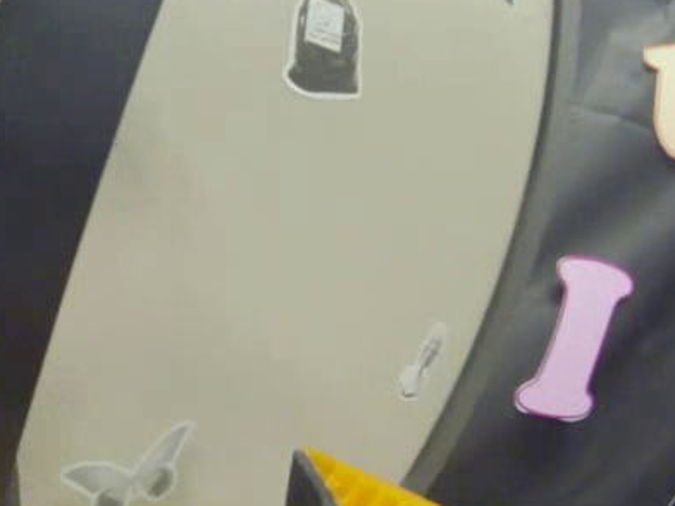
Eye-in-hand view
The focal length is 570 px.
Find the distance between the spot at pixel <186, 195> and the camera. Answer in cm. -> The spot at pixel <186, 195> sits about 13.5 centimetres away.
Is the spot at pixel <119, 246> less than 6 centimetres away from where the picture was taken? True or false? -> False
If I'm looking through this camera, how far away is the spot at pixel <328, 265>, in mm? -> Approximately 190 millimetres.
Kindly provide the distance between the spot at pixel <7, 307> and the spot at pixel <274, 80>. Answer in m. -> About 0.099 metres, straight-line.
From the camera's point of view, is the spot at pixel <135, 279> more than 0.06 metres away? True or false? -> True
